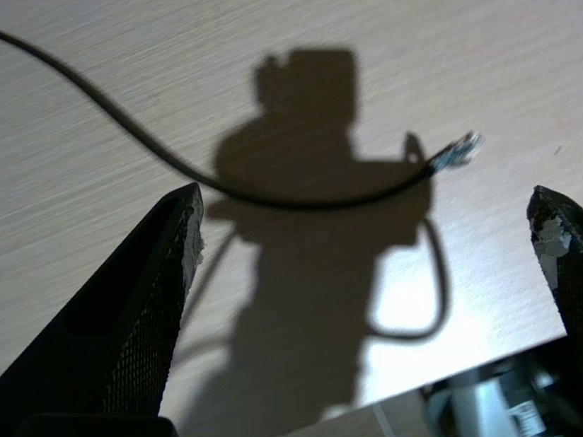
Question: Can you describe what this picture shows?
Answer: A dark cable with a clear plug at its end stretches over a pale, wood-grained surface marked by a large shadow, with two black gripper fingers at the sides.

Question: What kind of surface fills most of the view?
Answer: A pale, wood-grained surface

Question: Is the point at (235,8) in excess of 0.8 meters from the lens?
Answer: no

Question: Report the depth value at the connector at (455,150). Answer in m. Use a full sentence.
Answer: Along the camera's viewing axis, the connector at (455,150) is 0.318 meters out.

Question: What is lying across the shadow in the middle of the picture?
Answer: A dark cable

